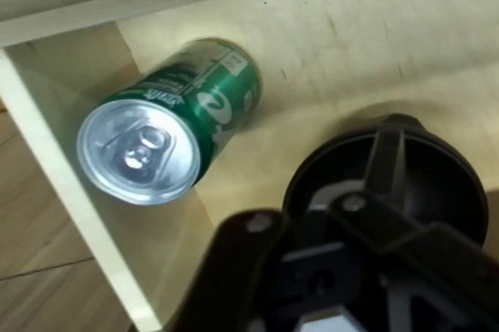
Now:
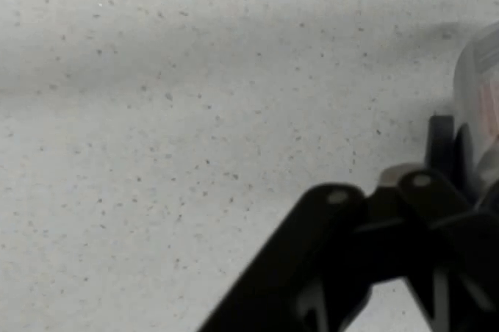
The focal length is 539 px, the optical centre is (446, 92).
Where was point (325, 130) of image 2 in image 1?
out of view
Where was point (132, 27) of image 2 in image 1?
out of view
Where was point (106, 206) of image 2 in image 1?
out of view
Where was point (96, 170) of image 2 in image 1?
out of view
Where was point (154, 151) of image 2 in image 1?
out of view
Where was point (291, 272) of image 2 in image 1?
on the gripper
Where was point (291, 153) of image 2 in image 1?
out of view
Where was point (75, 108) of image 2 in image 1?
out of view
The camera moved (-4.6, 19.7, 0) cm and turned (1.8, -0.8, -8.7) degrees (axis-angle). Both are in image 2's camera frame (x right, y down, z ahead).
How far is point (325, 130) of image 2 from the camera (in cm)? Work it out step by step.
Same point in image 1: out of view, so can't triangulate
Depth ≈ 26.9 cm
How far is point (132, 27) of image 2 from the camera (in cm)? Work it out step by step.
Same point in image 1: out of view, so can't triangulate
Depth ≈ 24.9 cm
